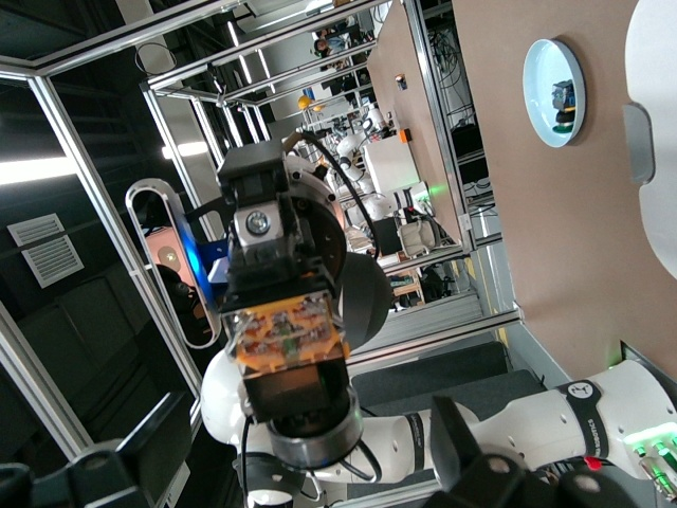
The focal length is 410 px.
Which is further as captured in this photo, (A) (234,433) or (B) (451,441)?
(A) (234,433)

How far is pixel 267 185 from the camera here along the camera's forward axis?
0.713 feet

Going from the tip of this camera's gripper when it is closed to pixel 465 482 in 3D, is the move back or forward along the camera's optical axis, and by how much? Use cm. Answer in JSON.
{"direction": "back", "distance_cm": 6.5}

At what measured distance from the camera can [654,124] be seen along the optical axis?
0.991 feet

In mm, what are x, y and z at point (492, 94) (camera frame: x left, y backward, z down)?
(-382, -1029, -407)

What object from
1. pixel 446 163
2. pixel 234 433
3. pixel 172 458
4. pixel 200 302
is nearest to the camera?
pixel 172 458

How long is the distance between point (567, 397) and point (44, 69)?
57.94 inches

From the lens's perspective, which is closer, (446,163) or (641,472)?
(641,472)

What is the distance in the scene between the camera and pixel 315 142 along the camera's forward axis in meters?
0.32

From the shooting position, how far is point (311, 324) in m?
0.19

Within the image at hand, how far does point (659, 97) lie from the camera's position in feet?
0.95

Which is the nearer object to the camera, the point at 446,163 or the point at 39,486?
the point at 39,486

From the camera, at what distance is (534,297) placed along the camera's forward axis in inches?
46.00

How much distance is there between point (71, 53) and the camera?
3.634ft

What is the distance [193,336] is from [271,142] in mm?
153

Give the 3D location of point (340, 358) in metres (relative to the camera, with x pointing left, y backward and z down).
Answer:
(0.001, -0.201, 0.050)

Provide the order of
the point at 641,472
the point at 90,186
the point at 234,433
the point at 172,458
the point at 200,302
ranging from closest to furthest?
1. the point at 172,458
2. the point at 200,302
3. the point at 234,433
4. the point at 641,472
5. the point at 90,186

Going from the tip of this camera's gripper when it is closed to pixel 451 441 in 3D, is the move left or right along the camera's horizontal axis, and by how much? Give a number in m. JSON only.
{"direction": "right", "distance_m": 0.043}

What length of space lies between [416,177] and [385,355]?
1.71m

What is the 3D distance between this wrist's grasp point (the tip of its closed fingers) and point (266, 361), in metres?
0.04

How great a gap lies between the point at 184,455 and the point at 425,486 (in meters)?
1.16

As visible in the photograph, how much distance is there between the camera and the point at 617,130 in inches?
23.19

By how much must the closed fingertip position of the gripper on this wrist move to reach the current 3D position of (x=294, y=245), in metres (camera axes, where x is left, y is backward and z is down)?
(0.014, -0.055, -0.065)

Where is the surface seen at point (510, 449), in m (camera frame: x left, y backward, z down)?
(-0.269, -0.646, 0.308)

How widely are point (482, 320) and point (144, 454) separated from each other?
51.35 inches

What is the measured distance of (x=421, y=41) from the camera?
1796 millimetres

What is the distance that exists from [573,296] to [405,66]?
5.525ft
